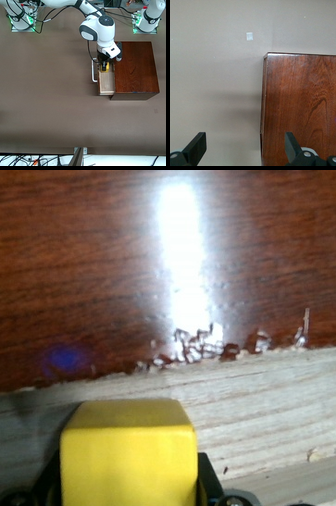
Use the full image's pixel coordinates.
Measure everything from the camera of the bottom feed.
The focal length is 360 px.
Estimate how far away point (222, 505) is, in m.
0.11
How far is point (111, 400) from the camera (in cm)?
18.0
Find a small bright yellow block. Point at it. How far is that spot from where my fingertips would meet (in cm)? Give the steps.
Where the fingertips would meet: at (134, 471), depth ≈ 16.4 cm
Small bright yellow block: at (127, 473), depth ≈ 13.1 cm
Forward = object depth − fingertip depth = 13.1 − 16.4 = -3.3 cm
Right of the fingertips ≈ 0.0 cm
Down from the fingertips ≈ -1.1 cm
Straight-line distance = √(forward² + right² + down²) = √((-3.3)² + 0.0² + (-1.1)²) = 3.5 cm
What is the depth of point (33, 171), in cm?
8.9
